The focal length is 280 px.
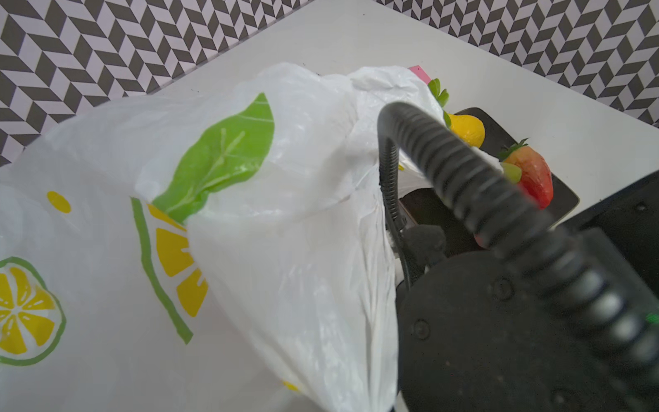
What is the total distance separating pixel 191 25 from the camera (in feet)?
1.751

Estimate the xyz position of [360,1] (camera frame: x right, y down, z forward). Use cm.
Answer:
(7.8, -44.2, 66.8)

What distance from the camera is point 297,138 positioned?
9.5 cm

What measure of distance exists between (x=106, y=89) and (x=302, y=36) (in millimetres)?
356

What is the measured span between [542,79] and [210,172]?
0.627m

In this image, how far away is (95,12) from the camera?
0.439 metres

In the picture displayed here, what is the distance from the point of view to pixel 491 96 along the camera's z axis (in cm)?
47.7

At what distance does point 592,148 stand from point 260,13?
650 mm

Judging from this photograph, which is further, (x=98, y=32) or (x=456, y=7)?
(x=456, y=7)

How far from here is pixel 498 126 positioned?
429 millimetres

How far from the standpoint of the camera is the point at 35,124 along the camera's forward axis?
442 millimetres

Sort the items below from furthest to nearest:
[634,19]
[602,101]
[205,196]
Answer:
[602,101] → [634,19] → [205,196]

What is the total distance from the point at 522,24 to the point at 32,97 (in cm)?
80.4

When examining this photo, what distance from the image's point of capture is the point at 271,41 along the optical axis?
58.5cm

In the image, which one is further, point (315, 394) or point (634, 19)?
point (634, 19)

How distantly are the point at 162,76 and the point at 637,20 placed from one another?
77.3 cm

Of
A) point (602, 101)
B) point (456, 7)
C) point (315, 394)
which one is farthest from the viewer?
point (456, 7)

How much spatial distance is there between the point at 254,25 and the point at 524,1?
0.522m

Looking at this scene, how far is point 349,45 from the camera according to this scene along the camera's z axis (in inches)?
22.52

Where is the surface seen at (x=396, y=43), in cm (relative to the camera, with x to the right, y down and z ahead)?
(13.9, -30.6, 57.4)

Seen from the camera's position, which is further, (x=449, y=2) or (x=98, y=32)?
(x=449, y=2)

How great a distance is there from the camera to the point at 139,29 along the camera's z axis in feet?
1.584

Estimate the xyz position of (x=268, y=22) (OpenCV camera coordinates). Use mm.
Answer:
(-128, -372, 642)
